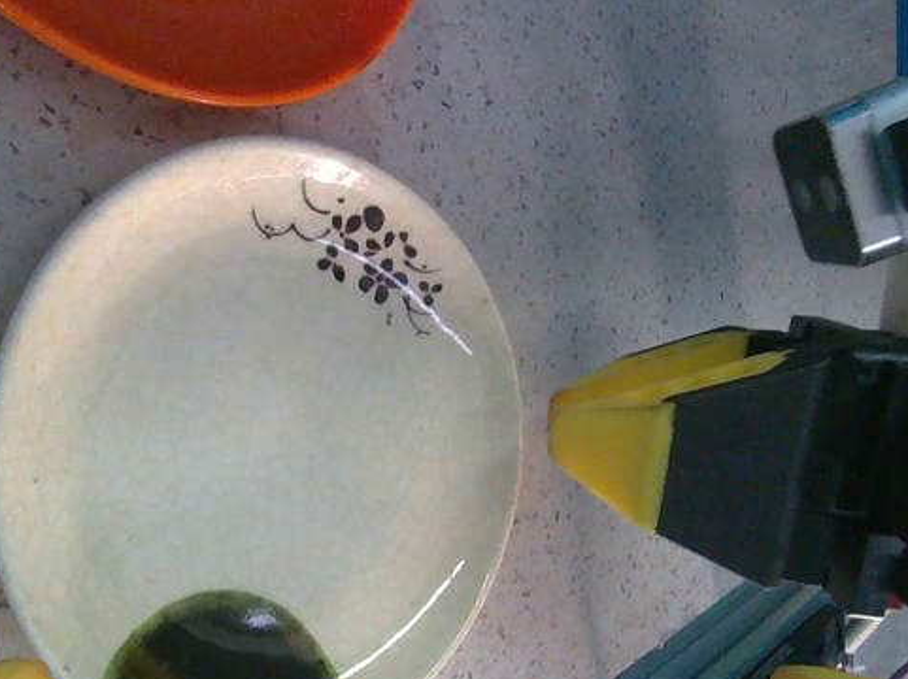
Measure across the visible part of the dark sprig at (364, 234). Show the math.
Physical span ≈ 2.2 cm
Endpoints: (336, 279), (380, 209)
Span in pixels = √((380 − 336)² + (279 − 209)²) = 83 px
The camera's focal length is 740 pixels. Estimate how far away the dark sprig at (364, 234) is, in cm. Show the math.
Distance = focal length × physical span ÷ span in pixels = 740 × 2.2 ÷ 83 = 19.6 cm
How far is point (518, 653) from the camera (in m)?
0.263
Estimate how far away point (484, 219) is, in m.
0.241
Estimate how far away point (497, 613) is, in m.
0.255
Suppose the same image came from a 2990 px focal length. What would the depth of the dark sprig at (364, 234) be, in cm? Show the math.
Distance = focal length × physical span ÷ span in pixels = 2990 × 2.2 ÷ 83 = 79.3 cm
